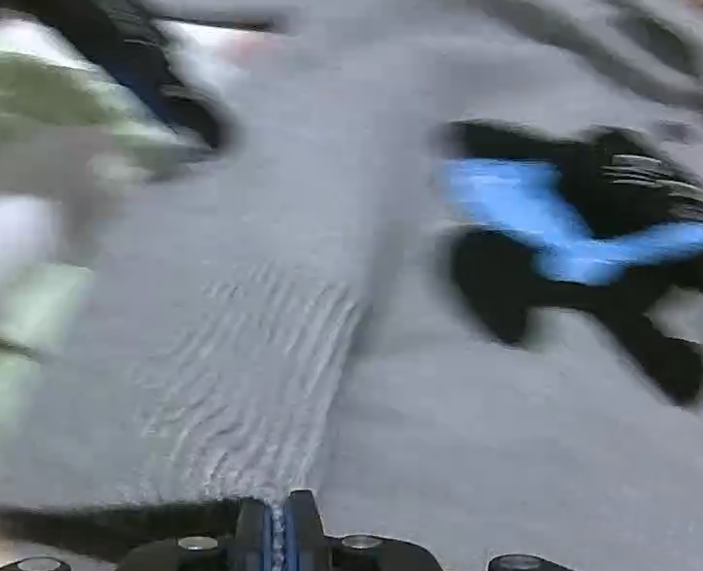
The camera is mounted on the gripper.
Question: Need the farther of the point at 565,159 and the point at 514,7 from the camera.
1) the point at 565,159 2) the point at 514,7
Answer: 2)

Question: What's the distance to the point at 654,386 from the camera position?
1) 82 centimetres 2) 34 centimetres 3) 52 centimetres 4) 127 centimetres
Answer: 2)

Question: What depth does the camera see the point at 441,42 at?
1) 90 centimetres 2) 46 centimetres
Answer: 2)

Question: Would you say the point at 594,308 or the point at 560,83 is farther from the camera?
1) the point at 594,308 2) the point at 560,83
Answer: 2)

